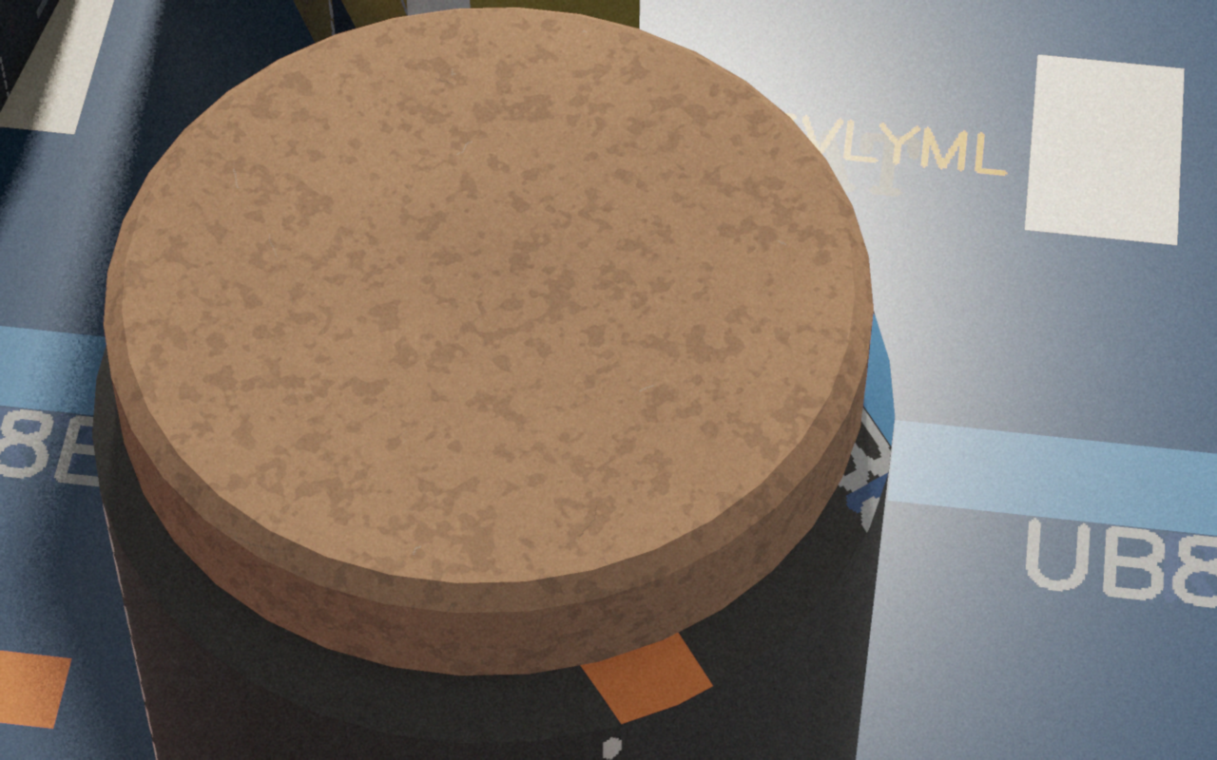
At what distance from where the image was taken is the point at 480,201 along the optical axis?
13.52 inches

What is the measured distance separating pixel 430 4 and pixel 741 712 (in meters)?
0.177

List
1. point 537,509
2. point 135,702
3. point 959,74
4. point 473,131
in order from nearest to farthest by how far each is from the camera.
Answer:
1. point 537,509
2. point 473,131
3. point 135,702
4. point 959,74

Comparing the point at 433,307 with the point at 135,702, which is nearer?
the point at 433,307

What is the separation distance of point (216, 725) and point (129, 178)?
211 millimetres

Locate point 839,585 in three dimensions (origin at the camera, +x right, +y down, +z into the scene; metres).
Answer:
(0.023, 0.021, 0.341)

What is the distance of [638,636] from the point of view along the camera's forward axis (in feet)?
1.067

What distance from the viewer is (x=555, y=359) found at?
332mm

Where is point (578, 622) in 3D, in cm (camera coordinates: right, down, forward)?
(-0.3, 2.3, 32.0)

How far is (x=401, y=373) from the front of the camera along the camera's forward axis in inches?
13.01

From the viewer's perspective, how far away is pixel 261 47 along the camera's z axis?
561 millimetres

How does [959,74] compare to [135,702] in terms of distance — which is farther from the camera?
[959,74]

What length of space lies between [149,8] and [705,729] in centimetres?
26.2

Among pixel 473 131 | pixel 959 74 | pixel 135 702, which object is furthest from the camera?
pixel 959 74

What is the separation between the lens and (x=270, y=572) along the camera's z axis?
321mm

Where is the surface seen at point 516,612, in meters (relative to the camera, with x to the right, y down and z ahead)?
(-0.009, 0.022, 0.317)

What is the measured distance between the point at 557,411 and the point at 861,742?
0.547 feet

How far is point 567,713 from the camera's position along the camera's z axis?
12.96 inches

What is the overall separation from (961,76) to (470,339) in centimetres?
24.0

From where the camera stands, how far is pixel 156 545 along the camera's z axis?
0.340m

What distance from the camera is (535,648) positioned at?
0.322 meters

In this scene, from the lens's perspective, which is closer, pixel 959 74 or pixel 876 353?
pixel 876 353

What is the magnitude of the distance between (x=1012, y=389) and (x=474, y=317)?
0.654ft
